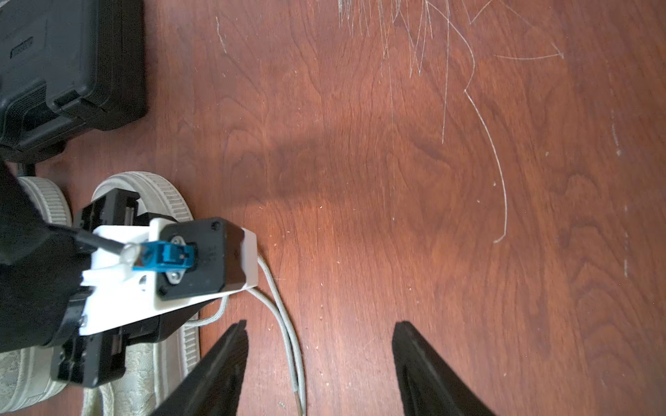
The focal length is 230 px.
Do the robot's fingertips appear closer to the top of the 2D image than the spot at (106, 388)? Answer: Yes
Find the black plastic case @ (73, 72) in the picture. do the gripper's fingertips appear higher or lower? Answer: Lower
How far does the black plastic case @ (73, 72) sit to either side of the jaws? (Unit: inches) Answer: Left: 10.1 in
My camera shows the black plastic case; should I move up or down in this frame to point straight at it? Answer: Up
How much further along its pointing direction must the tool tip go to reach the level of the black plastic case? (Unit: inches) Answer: 8.1 in
